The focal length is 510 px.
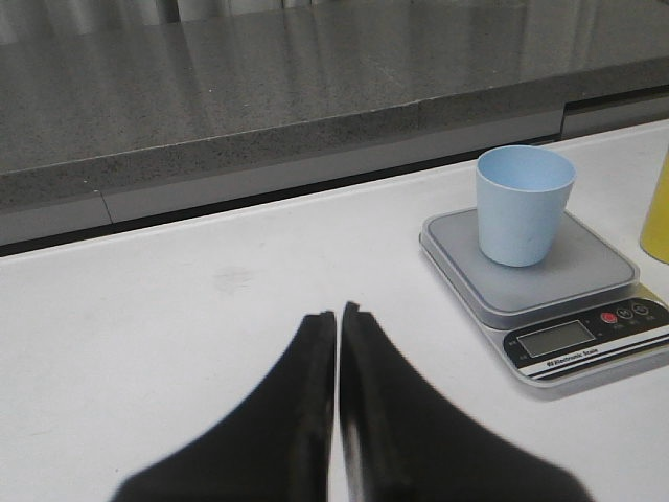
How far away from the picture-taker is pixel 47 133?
599 millimetres

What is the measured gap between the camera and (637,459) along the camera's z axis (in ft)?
1.084

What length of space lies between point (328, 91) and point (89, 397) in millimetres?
434

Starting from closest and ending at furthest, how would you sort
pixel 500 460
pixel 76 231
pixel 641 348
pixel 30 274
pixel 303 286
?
pixel 500 460
pixel 641 348
pixel 303 286
pixel 30 274
pixel 76 231

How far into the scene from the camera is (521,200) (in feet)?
1.267

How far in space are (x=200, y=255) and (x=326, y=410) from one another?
1.559ft

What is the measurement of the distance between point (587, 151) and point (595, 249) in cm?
27.6

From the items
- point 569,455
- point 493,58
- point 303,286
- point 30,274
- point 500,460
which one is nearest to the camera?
point 500,460

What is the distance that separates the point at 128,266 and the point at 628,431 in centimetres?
46.5

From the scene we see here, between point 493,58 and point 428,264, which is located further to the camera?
point 493,58

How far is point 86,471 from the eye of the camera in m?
0.351

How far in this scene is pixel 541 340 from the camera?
391mm

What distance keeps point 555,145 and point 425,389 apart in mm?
686

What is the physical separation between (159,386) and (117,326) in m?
0.090

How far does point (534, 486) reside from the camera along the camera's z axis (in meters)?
0.055

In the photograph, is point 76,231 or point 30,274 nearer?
point 30,274

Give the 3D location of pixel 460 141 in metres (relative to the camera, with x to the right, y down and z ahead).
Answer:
(0.163, -0.112, 0.669)

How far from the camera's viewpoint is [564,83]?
0.652 meters

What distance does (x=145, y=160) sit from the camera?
55.1 centimetres

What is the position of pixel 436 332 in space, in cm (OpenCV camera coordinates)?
(8.5, 8.8, 43.3)

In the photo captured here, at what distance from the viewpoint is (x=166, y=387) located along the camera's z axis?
0.405m

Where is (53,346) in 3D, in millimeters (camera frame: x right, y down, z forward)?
(-245, 103, 449)

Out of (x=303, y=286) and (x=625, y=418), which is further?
(x=303, y=286)
